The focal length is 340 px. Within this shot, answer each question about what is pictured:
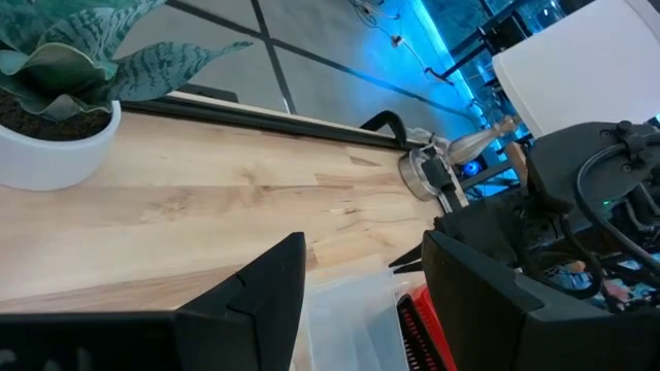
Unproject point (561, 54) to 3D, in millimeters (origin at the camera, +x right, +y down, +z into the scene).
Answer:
(374, -220, 540)

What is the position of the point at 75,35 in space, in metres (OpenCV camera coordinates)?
(-0.175, -0.104, 0.224)

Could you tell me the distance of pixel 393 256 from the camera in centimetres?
61.0

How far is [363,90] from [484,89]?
245.9 centimetres

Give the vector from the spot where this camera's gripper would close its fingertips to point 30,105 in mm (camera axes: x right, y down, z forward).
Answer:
(-204, -72, 102)

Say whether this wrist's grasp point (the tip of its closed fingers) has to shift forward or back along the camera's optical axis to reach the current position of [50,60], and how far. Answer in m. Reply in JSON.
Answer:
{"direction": "forward", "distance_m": 0.066}

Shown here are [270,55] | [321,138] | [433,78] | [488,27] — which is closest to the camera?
[321,138]

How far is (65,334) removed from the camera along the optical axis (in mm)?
35

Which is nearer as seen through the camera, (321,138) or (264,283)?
(264,283)

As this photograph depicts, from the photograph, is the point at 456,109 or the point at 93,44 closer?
the point at 93,44

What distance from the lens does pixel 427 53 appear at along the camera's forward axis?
14.872 ft

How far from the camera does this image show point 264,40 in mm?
2170

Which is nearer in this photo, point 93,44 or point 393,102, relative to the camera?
point 93,44

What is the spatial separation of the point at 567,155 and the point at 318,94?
2.189 metres

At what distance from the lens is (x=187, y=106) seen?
0.421 meters

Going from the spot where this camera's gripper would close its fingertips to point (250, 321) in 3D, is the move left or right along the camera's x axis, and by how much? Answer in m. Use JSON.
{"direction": "left", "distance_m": 0.024}

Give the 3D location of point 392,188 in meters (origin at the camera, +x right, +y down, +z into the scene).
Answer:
(0.127, -0.001, 0.718)

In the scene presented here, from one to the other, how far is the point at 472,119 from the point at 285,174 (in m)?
4.722

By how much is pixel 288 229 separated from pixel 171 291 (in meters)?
0.175

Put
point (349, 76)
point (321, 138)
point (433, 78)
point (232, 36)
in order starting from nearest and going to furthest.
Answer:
point (321, 138) → point (232, 36) → point (349, 76) → point (433, 78)

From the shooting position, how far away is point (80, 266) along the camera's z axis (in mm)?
287

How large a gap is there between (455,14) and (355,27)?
181.2cm

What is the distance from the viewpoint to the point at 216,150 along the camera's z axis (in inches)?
17.35

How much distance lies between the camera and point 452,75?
455.9cm

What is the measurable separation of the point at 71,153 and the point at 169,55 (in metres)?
0.113

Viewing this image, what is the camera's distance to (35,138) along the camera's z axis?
0.831ft

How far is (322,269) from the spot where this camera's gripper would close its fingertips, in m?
0.381
